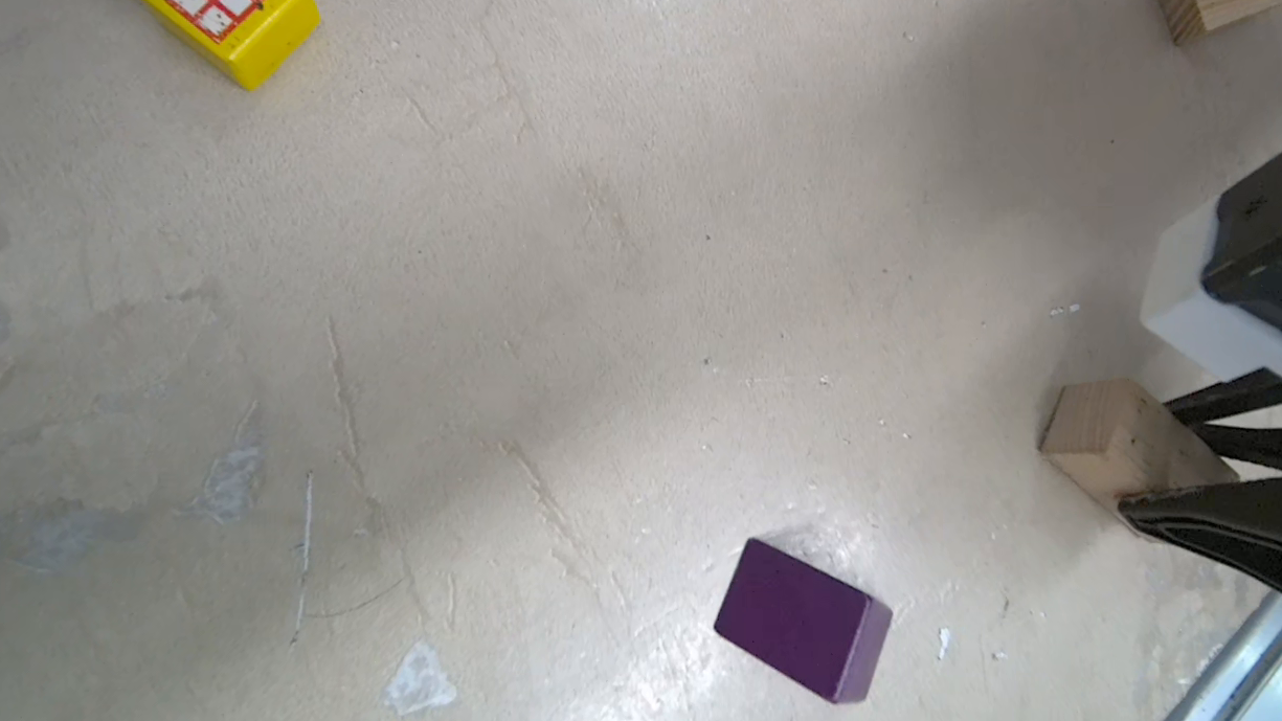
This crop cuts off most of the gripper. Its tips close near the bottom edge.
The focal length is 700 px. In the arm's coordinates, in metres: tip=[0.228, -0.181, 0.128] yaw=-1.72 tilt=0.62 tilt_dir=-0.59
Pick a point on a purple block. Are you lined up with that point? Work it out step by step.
Purple block: pixel (797, 616)
Spot straight below the gripper: (580, 528)
Offset right in the image ≈ 0.062 m
Offset up in the image ≈ -0.025 m
Image right, in the arm's axes = (cos(yaw), sin(yaw)) = (cos(-1.72), sin(-1.72)) = (-0.149, -0.989)
Image up, in the arm's axes = (-sin(yaw), cos(yaw)) = (0.989, -0.149)
Move = offset right × image right + offset up × image up = 0.062 × (-0.149, -0.989) + (-0.025) × (0.989, -0.149) = (-0.034, -0.058) m
Target = tip + move = (0.228, -0.181) + (-0.034, -0.058) = (0.194, -0.239) m
Distance to move = √((-0.034)² + (-0.058)²) = 0.067 m
Lined up (within 0.02 m)? 0.067 ≥ 0.02, so no
